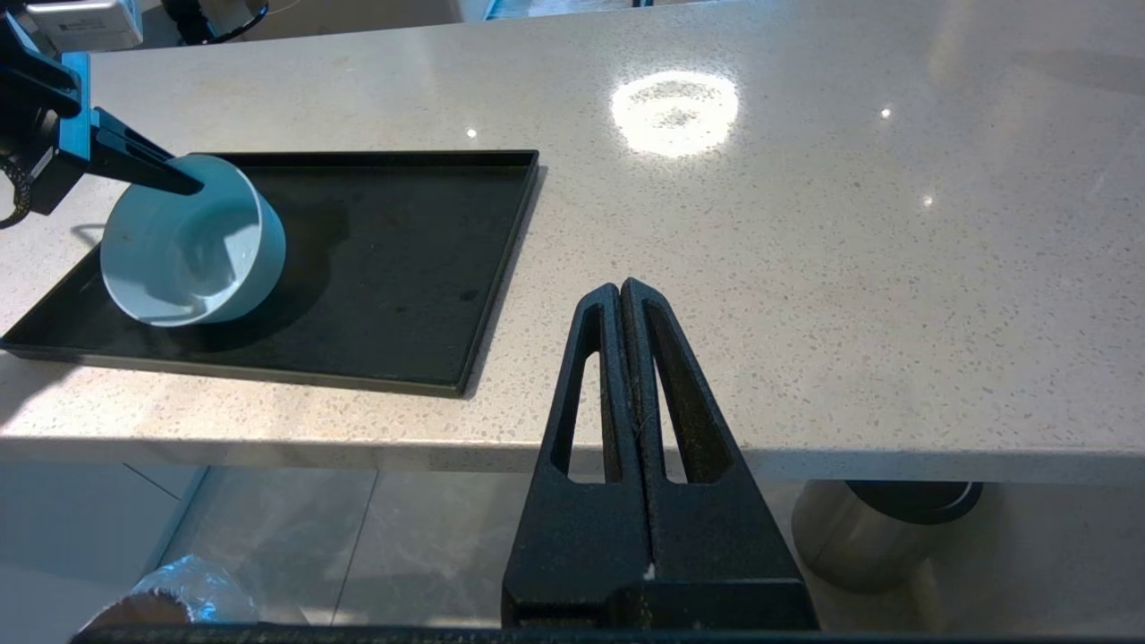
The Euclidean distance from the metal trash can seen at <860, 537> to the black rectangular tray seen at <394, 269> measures 79.0 cm.
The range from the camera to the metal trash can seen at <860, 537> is 85.7 cm.
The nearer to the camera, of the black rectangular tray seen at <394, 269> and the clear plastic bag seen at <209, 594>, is the black rectangular tray.
